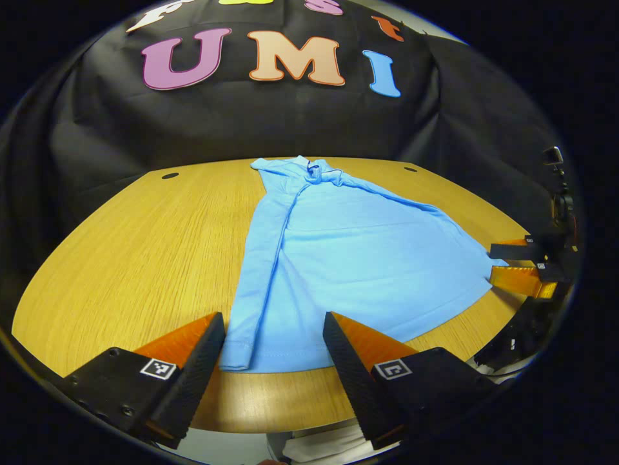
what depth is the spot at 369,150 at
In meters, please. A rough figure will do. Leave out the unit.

0.74

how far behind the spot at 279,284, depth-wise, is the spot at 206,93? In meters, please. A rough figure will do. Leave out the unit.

0.27

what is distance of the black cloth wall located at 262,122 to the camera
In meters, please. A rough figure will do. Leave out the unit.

0.58

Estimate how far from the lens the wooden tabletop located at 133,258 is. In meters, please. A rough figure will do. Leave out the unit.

0.18

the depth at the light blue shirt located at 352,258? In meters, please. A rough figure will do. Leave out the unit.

0.23

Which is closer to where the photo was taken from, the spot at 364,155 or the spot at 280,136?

spot at 280,136

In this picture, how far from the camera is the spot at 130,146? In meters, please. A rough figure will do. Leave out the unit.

0.44

